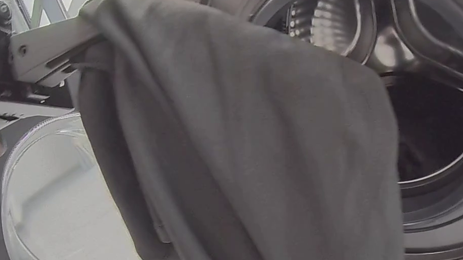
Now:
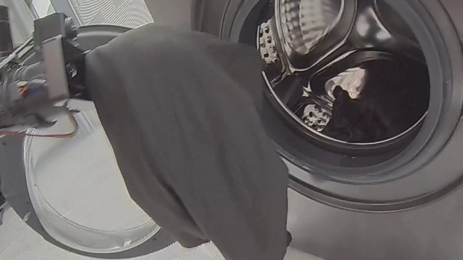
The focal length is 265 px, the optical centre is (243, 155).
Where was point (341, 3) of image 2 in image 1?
[357, 25]
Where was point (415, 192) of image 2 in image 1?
[462, 240]
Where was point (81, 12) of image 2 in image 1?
hidden
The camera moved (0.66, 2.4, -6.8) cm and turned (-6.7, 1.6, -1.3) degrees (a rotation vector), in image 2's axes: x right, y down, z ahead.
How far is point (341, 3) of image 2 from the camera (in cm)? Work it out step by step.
Match in image 1: (357, 25)
Lens distortion: too large to triangulate
Estimated depth: about 48.8 cm
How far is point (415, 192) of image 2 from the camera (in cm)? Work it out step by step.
Match in image 1: (462, 240)
Lens distortion: too large to triangulate
Estimated depth: about 33.9 cm
